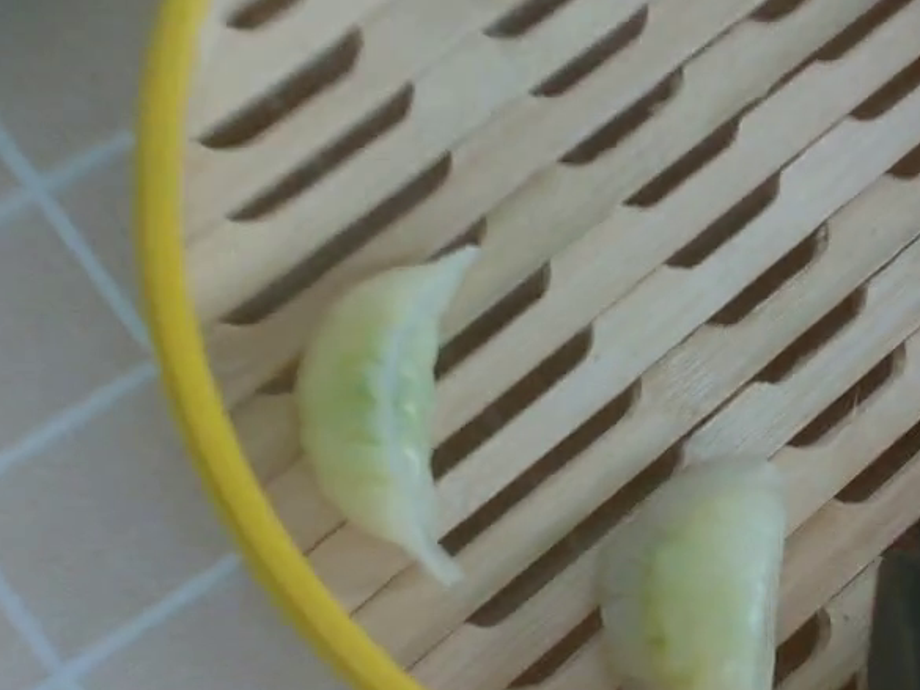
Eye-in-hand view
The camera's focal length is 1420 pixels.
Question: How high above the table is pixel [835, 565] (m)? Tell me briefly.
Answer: Measured up from the table, pixel [835, 565] is at 0.037 metres.

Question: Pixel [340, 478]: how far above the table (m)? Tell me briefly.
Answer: Relative to the table, the height of pixel [340, 478] is 0.046 metres.

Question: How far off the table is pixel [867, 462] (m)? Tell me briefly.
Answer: Pixel [867, 462] is 0.036 metres above the table.

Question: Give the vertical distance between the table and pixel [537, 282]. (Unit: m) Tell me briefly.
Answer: Measured up from the table, pixel [537, 282] is at 0.029 metres.

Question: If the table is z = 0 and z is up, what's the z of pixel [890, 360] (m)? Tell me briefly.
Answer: Measured up from the table, pixel [890, 360] is at 0.031 metres.

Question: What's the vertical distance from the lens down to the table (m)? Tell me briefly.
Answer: The camera is 0.272 metres above the table.

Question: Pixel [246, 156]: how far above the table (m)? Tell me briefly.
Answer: Measured up from the table, pixel [246, 156] is at 0.041 metres.

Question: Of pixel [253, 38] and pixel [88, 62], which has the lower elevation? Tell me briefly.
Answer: The one that's lower is pixel [88, 62].

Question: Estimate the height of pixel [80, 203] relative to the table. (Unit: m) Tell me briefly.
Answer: Relative to the table, the height of pixel [80, 203] is 0.000 metres.

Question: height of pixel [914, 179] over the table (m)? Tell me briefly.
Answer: Pixel [914, 179] is 0.031 metres above the table.

